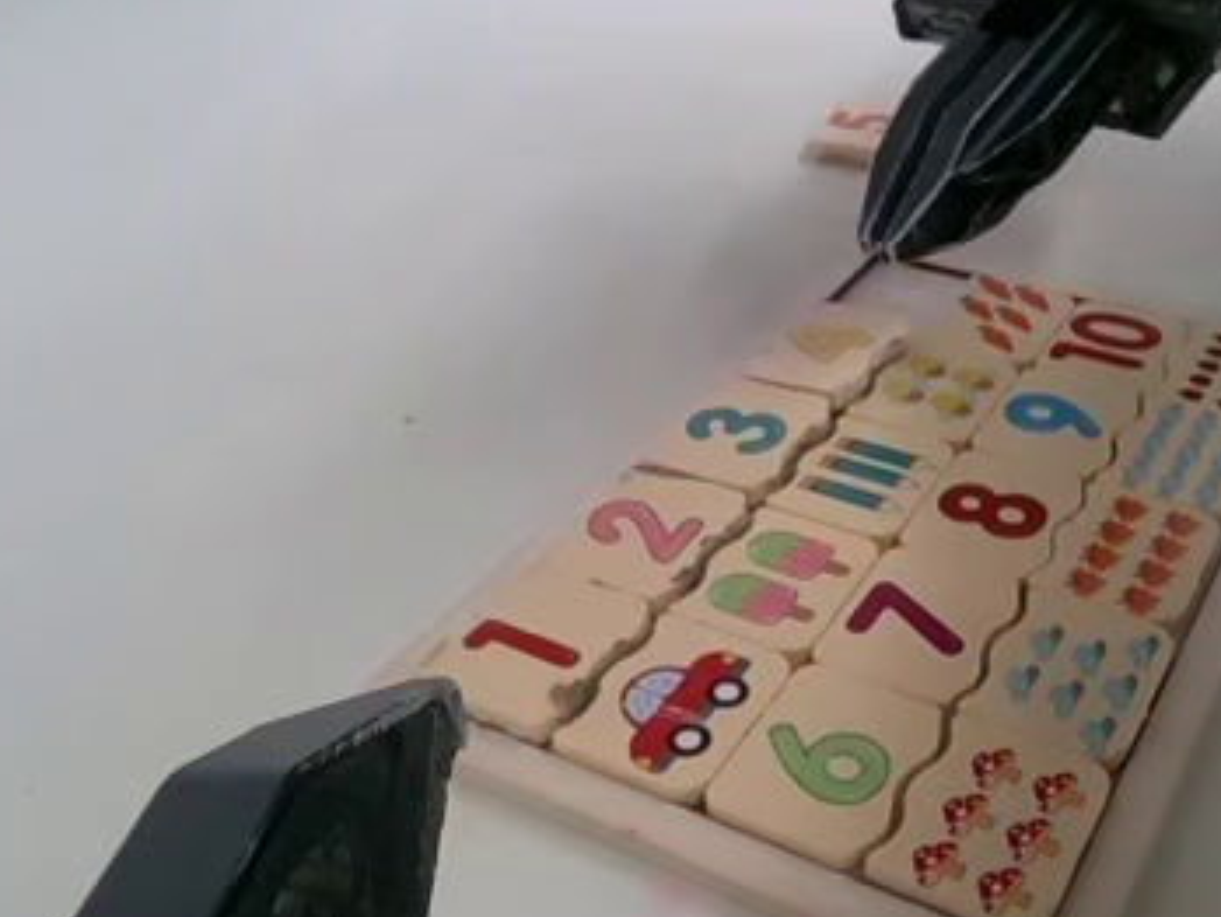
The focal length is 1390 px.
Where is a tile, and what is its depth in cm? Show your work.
Position in the image: (809, 785)
Edges: (761, 724), (896, 806)
Apparent span = sqrt((896 - 761)**2 + (806 - 724)**2) = 158 px
Physical span ~ 2.6 cm
Depth = focal length * physical span / apparent span = 1390 * 2.6 / 158 = 22.9 cm
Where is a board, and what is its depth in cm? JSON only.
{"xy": [893, 691], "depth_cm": 23.3}
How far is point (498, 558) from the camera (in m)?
0.27
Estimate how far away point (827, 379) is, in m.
0.31
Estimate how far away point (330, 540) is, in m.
0.27
